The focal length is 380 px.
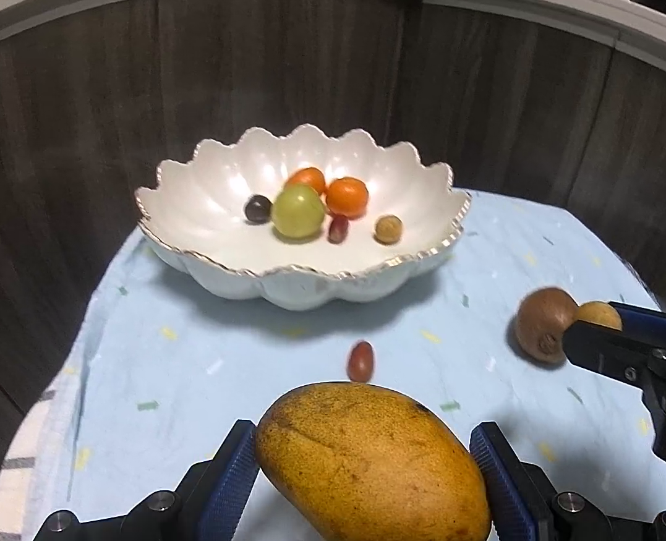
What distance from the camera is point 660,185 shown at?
36.2 cm

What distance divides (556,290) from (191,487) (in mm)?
270

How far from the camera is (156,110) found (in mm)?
439

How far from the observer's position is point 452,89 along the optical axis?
585 millimetres

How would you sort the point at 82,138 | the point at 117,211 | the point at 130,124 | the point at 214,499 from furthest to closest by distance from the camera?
the point at 117,211
the point at 130,124
the point at 82,138
the point at 214,499

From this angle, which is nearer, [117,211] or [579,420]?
[579,420]

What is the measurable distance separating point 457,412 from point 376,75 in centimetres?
62.3

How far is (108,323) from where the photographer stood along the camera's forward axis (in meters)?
0.256

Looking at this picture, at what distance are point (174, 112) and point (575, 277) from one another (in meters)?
0.532

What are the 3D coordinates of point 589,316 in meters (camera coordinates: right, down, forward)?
(0.104, 0.016, 0.129)

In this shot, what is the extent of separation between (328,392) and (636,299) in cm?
38.6

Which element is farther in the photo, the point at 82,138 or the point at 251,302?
the point at 82,138

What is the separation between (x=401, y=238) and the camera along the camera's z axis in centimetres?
35.1

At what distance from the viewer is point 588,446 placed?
0.190 m

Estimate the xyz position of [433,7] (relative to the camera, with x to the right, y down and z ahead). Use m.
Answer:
(0.160, -0.474, 0.537)

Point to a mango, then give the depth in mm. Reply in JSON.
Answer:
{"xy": [373, 480], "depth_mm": 80}

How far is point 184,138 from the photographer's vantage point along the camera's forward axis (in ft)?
1.606

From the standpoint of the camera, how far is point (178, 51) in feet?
1.350

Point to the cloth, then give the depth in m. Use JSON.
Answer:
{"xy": [259, 342], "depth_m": 0.255}
